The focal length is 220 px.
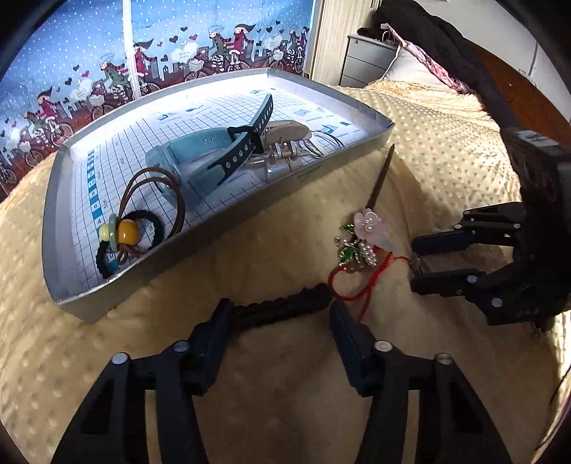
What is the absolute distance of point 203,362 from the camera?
0.07 m

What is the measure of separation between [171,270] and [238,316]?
0.05 metres

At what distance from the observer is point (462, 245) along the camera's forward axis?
13.9 centimetres

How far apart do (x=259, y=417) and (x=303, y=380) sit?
0.096 ft

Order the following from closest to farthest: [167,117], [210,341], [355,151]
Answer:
[210,341], [355,151], [167,117]

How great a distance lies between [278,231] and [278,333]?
0.07 m

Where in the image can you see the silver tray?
[54, 200]

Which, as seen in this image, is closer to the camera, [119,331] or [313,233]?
[119,331]

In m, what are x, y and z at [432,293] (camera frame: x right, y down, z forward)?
(0.106, 0.031, 0.126)

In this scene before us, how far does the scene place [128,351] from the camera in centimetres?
8.6

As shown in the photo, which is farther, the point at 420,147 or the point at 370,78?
the point at 370,78

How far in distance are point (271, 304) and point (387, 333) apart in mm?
74

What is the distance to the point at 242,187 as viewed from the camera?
0.528 feet

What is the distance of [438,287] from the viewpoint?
0.399ft

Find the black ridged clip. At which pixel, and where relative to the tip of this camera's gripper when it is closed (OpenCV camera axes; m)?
(282, 309), offset (0.001, -0.003, -0.019)

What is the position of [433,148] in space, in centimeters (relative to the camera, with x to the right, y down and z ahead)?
(23.0, -15.2, 24.8)

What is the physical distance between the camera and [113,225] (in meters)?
0.11

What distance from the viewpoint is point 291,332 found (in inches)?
4.33

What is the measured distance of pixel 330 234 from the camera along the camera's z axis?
150 mm
